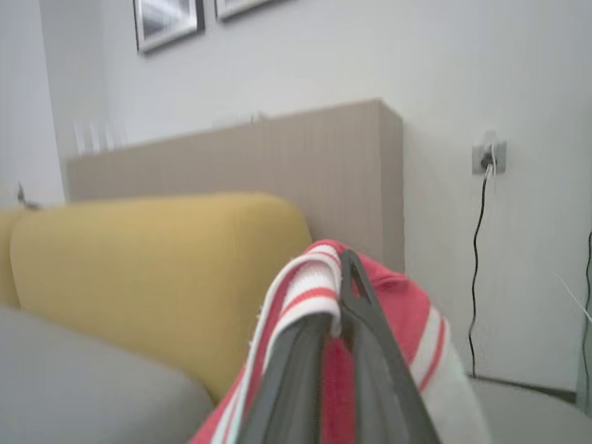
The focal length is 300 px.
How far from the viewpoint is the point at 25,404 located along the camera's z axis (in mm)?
525

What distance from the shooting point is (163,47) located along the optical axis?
1.433 metres

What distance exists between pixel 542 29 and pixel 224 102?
1.109m

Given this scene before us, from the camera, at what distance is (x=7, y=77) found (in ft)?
5.354

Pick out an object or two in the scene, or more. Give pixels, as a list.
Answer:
- striped cloth (302,290)

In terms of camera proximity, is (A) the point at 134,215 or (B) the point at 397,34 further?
(B) the point at 397,34

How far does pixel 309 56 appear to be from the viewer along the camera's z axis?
43.39 inches

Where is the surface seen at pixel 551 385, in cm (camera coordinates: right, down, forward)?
(79.5, 51.3, 80.5)

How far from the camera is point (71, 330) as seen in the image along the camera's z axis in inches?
34.48

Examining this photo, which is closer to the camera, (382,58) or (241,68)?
(382,58)

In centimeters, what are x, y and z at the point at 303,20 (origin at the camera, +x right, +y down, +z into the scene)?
(2.9, -72.7, 110.3)

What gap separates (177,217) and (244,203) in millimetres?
157

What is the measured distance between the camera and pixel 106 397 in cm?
55.1

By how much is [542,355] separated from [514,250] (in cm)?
34.5

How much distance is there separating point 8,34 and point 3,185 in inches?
30.33

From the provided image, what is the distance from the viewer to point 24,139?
5.195 ft

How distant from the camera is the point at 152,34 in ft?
4.746

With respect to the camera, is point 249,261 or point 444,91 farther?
point 444,91
